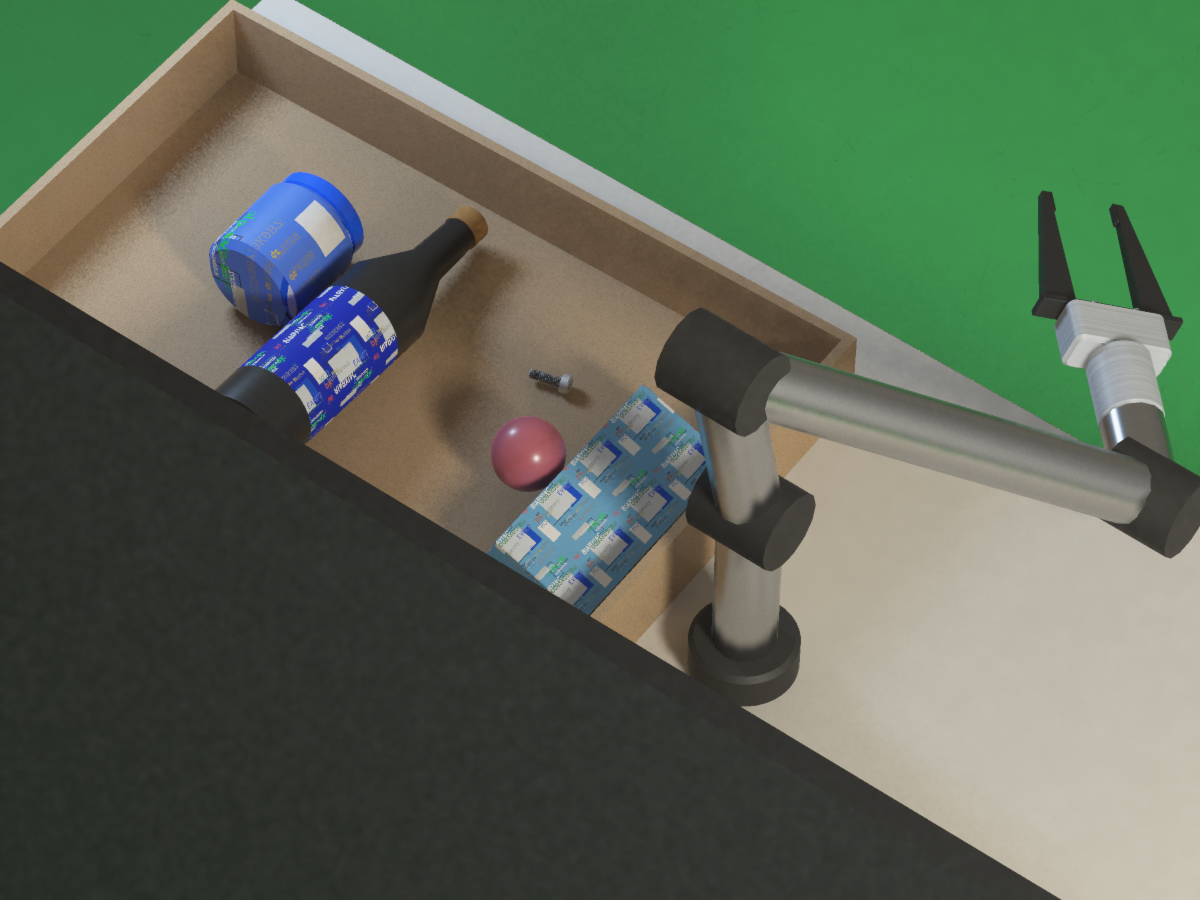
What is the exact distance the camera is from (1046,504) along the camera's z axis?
3921mm

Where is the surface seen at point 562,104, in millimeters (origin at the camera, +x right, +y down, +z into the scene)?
(-37, -340, 5124)

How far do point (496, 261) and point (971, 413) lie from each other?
57.5 cm

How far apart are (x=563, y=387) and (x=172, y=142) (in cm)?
40.7

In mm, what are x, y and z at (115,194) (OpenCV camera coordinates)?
(-382, -201, 4108)

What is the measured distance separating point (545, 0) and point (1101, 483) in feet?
5.448

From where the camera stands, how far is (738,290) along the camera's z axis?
13.005 feet

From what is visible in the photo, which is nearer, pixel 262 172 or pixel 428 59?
pixel 262 172

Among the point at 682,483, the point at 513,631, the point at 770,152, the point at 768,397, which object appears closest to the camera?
the point at 513,631

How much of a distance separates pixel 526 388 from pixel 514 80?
120.2 centimetres

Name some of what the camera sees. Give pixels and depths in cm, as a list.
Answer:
- ball (527,453): 385.3 cm
- jar (286,249): 396.7 cm

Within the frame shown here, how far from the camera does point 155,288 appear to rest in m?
4.046

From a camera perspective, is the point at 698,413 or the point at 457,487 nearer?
the point at 698,413

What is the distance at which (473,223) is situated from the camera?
13.256 feet

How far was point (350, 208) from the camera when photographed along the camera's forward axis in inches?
157.80

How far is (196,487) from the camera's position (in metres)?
3.283

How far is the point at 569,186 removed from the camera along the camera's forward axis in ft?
13.189

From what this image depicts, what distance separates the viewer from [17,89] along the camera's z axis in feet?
16.836
